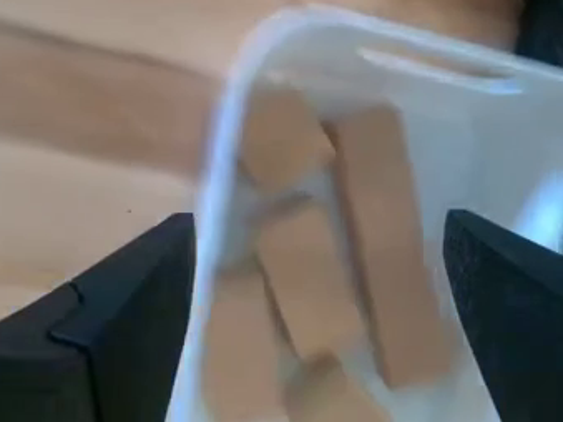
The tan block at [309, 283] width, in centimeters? 3.4 cm
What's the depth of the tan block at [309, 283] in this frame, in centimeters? 23.2 cm
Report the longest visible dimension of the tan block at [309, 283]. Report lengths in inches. 2.7 in
